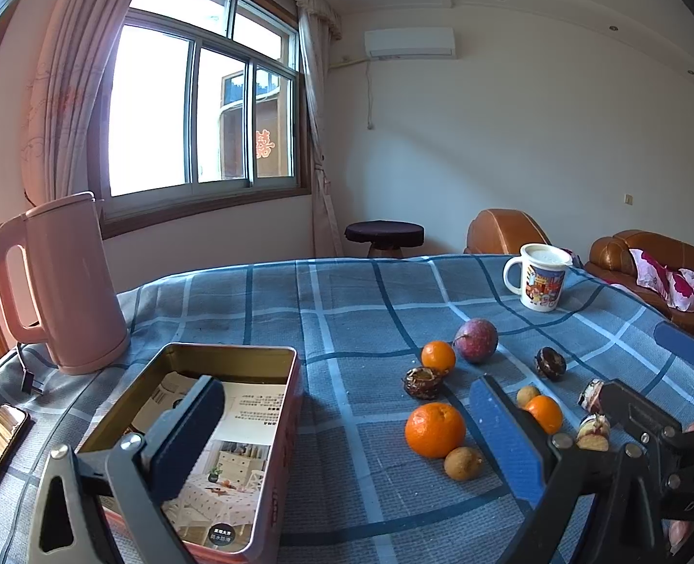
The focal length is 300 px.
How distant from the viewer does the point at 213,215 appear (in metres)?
1.42

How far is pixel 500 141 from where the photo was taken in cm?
204.6

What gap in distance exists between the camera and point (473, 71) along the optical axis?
1893 millimetres

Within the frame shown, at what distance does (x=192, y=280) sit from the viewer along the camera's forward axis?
0.44 m

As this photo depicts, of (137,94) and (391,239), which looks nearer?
(137,94)

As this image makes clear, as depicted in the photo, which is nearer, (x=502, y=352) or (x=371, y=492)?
(x=371, y=492)

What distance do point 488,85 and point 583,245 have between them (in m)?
1.64

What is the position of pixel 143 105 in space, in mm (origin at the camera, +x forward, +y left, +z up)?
(937, 927, 822)

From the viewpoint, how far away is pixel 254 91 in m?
1.59

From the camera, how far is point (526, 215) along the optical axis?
1.39 m

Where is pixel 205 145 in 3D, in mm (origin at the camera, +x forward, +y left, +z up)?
(1404, 788, 775)

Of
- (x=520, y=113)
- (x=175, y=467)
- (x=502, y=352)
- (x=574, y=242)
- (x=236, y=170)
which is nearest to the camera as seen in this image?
(x=175, y=467)

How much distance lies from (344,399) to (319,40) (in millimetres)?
2726

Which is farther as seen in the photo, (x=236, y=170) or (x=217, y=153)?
(x=236, y=170)

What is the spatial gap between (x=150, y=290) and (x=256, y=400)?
1.019 ft

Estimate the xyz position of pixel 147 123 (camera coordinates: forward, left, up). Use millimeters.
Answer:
(994, 915, 745)

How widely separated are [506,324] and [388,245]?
1.77 metres

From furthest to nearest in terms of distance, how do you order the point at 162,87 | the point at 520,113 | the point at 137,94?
the point at 520,113 > the point at 162,87 > the point at 137,94

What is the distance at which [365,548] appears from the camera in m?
0.12

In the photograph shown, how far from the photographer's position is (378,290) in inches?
18.17

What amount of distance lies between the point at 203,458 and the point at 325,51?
9.410ft

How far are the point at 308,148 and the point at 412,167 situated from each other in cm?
89.4

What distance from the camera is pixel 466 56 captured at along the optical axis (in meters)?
1.86
